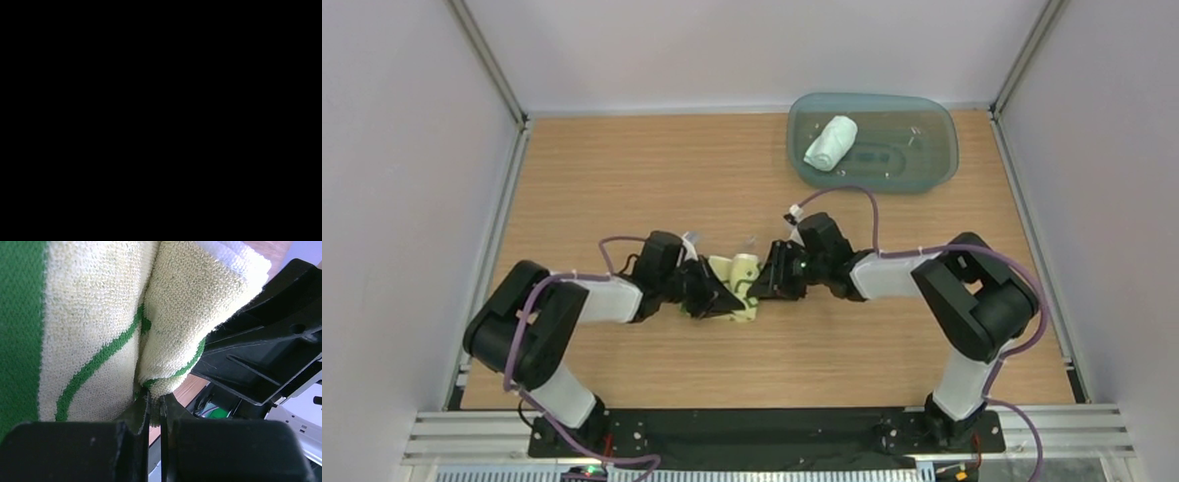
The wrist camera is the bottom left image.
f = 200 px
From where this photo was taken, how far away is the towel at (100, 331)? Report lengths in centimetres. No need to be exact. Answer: Roughly 9 centimetres from the viewpoint.
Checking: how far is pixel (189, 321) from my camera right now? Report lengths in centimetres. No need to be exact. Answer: Its depth is about 10 centimetres.
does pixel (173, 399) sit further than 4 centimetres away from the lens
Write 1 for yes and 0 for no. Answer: 1
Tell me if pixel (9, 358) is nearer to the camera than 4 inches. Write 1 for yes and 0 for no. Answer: 1
